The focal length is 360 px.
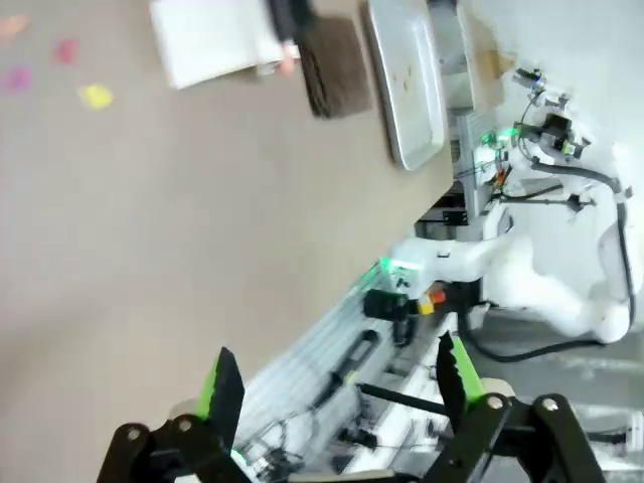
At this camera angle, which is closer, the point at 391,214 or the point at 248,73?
the point at 248,73

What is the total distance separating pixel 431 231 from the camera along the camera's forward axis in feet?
9.13

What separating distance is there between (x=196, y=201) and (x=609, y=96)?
3.70 m

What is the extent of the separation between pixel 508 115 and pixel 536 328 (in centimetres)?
216.4

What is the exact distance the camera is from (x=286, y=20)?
25.2cm

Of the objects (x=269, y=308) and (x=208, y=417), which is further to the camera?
(x=269, y=308)

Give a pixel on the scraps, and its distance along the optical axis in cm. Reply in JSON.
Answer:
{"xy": [96, 96], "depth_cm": 25.0}

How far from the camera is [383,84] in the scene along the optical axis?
0.63m

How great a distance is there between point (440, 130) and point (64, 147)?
2.834 ft

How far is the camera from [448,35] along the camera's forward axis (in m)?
2.91

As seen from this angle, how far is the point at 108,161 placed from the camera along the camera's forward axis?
0.27 meters

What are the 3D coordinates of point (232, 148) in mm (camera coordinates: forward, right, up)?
(383, -106, 125)

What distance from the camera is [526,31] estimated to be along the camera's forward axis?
257.4 centimetres

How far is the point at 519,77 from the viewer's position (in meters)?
1.74

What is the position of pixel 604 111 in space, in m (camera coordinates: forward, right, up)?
(2.480, 2.555, 1.381)

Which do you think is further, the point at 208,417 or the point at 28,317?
the point at 28,317

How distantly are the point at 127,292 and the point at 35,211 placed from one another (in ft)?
0.37

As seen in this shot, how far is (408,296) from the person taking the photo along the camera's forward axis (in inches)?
41.80
